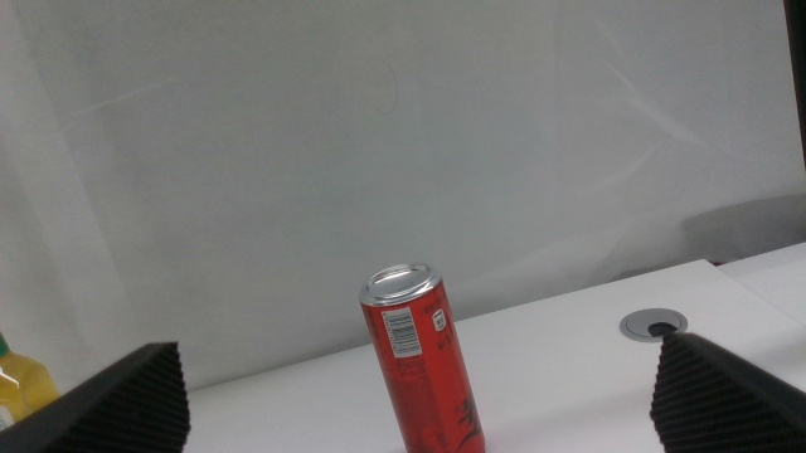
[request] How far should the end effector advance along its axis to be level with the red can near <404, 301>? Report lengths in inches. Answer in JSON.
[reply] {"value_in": 7.9}
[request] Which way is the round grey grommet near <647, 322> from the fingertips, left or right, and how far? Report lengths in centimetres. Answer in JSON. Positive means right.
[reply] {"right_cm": 21.0}
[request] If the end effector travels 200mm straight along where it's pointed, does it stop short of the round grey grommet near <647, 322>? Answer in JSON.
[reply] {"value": true}
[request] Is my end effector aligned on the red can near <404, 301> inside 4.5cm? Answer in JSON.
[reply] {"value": false}
